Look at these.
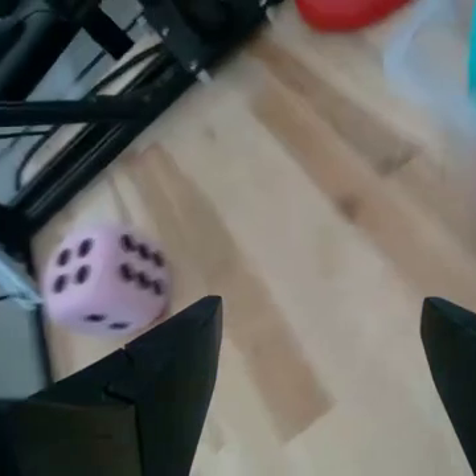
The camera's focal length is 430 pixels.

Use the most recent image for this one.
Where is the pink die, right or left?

Left

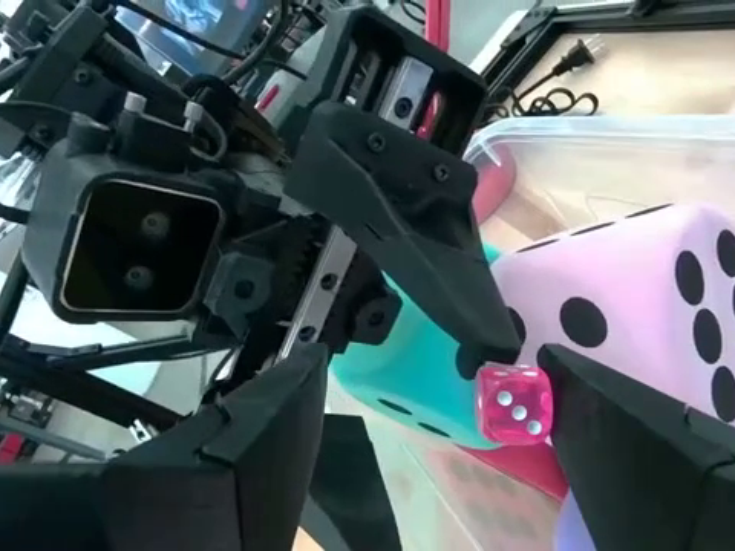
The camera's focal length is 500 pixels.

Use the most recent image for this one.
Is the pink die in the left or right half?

Right

